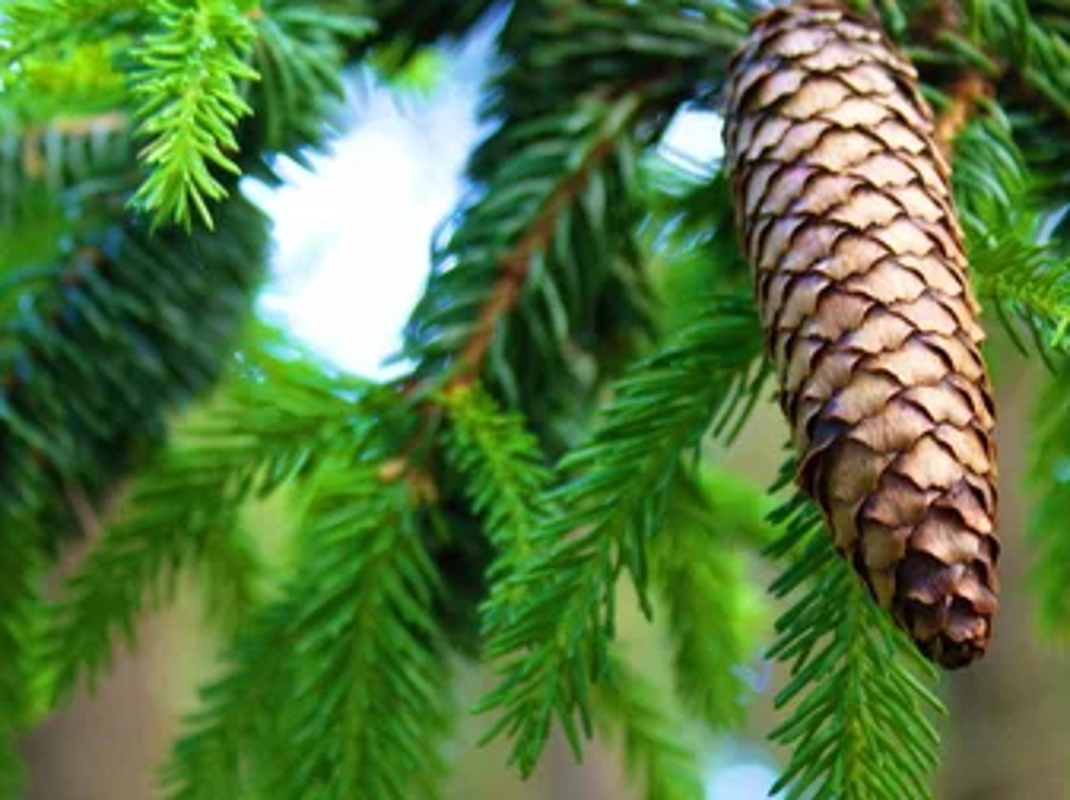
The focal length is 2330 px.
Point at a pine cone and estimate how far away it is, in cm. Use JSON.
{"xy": [871, 315], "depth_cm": 38.4}
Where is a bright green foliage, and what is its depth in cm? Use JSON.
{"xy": [849, 769], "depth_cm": 39.6}
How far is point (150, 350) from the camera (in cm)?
51.9
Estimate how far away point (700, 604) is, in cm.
53.9
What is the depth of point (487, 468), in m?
0.46
